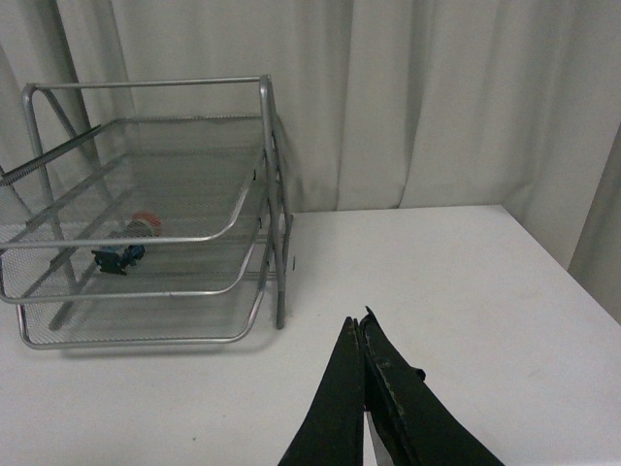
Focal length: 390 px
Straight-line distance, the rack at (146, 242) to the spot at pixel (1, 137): 0.501 m.
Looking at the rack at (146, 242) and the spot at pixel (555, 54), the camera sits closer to the rack at (146, 242).
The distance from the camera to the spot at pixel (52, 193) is 0.445 m.
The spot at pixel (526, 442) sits 0.340 m from the camera.
